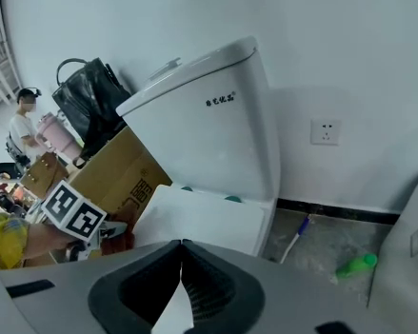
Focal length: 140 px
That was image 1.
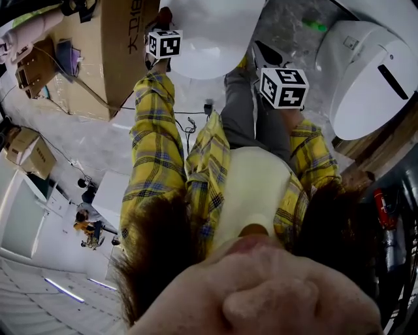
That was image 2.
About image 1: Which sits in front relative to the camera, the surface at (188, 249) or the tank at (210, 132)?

The surface at (188, 249).

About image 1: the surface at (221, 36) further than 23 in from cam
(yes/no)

No.

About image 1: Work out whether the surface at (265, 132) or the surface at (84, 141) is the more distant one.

The surface at (84, 141).

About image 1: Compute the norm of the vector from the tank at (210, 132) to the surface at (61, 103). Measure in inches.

About 22.8 in.

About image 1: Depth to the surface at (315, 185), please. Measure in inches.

About 19.7 in.

